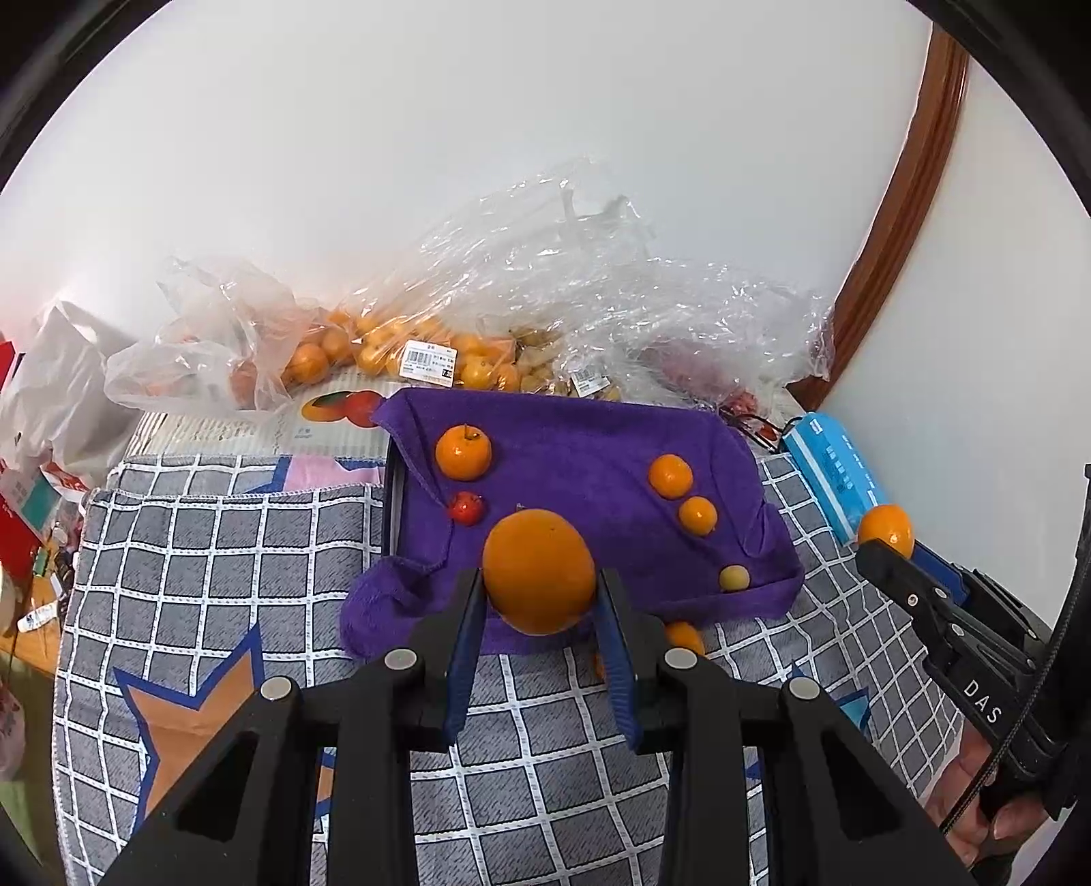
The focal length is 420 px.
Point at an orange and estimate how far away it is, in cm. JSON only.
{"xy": [536, 561], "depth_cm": 10.9}
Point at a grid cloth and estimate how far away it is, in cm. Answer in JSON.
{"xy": [539, 795], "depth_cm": 19.0}
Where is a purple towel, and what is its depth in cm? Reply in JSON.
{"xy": [577, 459], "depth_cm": 37.2}
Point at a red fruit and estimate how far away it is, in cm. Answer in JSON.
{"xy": [468, 509], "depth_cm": 29.1}
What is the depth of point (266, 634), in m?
0.21
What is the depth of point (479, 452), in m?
0.31
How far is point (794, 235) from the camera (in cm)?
44.1
